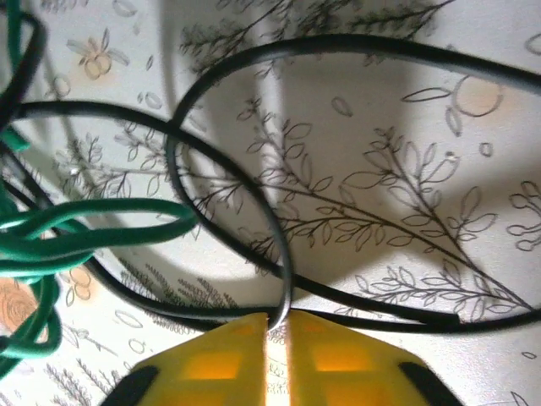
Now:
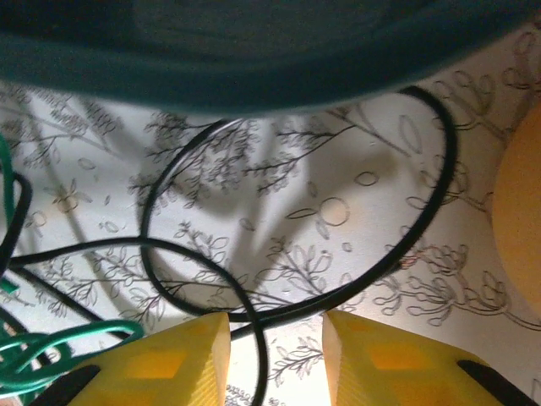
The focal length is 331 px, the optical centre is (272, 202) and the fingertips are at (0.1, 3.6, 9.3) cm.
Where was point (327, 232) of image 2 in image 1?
[461, 126]
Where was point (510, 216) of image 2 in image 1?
out of view
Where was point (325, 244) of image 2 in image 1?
[454, 142]
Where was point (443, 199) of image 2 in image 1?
out of view
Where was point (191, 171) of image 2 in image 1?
[271, 21]
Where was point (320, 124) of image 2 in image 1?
out of view
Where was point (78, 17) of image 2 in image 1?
out of view
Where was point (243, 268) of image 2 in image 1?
[326, 168]
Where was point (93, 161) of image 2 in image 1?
[134, 4]
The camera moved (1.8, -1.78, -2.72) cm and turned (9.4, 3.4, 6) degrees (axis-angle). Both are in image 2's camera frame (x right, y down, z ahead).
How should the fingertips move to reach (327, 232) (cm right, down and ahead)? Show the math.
In image 1: (461, 126)
Lens distortion: small
Corrected for the turn = (461, 126) rotated by (-9.4, -3.4, -6) degrees = (425, 166)
Parallax in x = 425 − 327 = 98 px
Pixels from centre = 425 − 272 = 153 px
Depth = (focal length × move right − pixels from centre × move ahead) / parallax = (331 × 1.8 − 153 × (-2.72)) / 98 = (595.8 − (-416.16)) / 98 = 1011.96 / 98 = 10.3 cm
Right of the camera = (x − centre x) × depth / focal length = (327 − 272) × 10.3 / 331 = 1.7 cm
Down from the camera = (y − centre y) × depth / focal length = (232 − 202) × 10.3 / 331 = 0.9 cm
From the fingertips = (right, down, depth) − fingertips = (1.7, 0.9, 10.3) − (0.1, 3.6, 9.3) = (1.6, -2.7, 1.0) cm
Between the fingers? no
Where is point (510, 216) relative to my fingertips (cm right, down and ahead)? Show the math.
In image 1: out of view, so can't triangulate
Depth ≈ 9.0 cm
Right of the camera = (x − centre x) × depth / focal length = (510 − 272) × 9.0 / 331 = 6.5 cm
Down from the camera = (y − centre y) × depth / focal length = (216 − 202) × 9.0 / 331 = 0.4 cm
From the fingertips = (right, down, depth) − fingertips = (6.5, 0.4, 9.0) − (0.1, 3.6, 9.3) = (6.4, -3.2, -0.3) cm
Between the fingers? no
